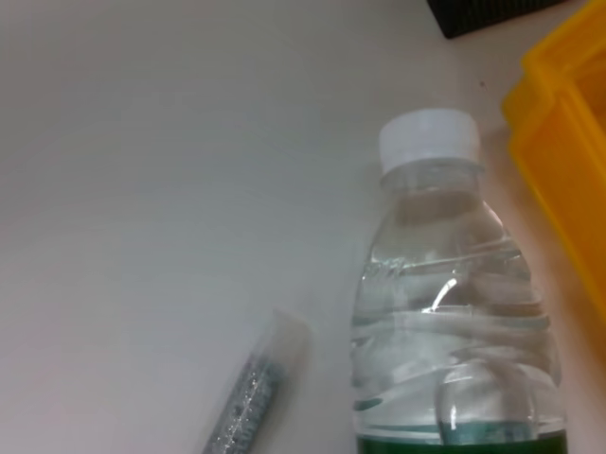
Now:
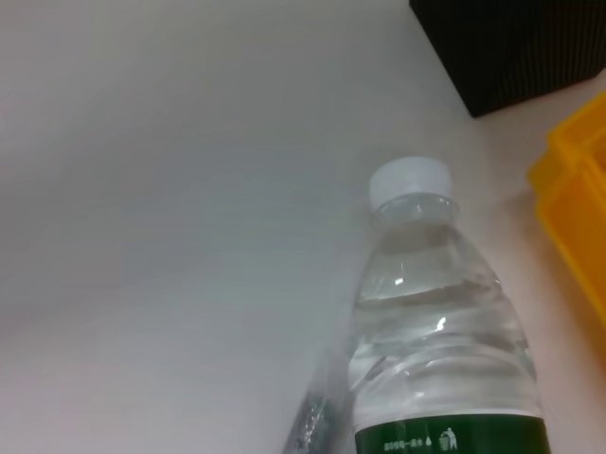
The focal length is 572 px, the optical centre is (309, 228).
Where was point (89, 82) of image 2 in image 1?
out of view
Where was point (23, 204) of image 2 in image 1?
out of view
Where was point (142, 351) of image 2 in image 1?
[63, 311]
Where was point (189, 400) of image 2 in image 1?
[117, 364]
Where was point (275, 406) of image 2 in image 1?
[213, 369]
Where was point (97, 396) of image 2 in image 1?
[12, 361]
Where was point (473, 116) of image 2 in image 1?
[448, 38]
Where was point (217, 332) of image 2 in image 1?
[148, 289]
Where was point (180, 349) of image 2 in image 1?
[106, 308]
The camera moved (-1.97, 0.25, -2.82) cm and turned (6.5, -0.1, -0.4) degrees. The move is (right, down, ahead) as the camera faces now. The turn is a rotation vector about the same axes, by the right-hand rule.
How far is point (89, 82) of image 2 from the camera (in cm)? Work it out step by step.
Same point in image 1: out of view, so can't triangulate
Depth by eye: about 26.0 cm
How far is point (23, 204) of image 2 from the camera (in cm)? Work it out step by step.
Same point in image 1: out of view, so can't triangulate
Depth by eye: about 23.9 cm
